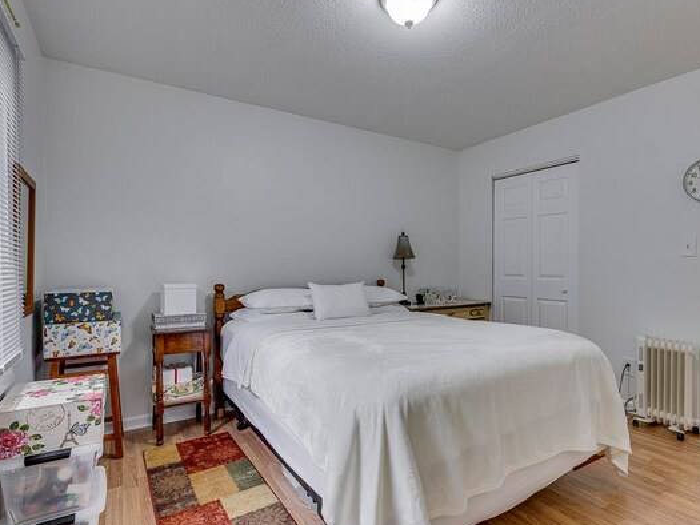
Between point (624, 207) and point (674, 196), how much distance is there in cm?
33

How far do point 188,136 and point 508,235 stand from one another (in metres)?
3.21

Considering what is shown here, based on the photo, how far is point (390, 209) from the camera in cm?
416

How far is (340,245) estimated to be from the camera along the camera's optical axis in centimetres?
383

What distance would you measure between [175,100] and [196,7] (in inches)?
42.8

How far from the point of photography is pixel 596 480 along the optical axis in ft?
6.89

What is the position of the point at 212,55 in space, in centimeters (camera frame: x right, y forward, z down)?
(-88, 259, -133)

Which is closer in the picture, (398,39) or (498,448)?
(498,448)

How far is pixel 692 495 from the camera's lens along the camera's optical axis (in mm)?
1960

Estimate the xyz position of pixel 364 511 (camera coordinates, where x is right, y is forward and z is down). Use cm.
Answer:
(5, 130, 83)

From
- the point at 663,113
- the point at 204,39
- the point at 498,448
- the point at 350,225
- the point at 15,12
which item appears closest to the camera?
the point at 498,448

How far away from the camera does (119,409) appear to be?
2501mm

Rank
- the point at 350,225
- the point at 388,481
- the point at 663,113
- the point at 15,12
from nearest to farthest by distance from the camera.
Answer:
the point at 388,481
the point at 15,12
the point at 663,113
the point at 350,225

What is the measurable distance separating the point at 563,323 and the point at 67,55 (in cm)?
441

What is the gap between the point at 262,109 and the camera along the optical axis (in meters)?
3.42

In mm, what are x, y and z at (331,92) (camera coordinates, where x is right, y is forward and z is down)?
(-142, 3111, -1313)

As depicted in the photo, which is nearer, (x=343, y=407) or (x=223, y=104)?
(x=343, y=407)

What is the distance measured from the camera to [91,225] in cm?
277

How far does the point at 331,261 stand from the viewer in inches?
148

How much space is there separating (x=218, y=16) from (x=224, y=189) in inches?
52.0

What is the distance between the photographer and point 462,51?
2.50 m

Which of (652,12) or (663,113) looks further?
(663,113)

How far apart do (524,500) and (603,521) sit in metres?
0.34
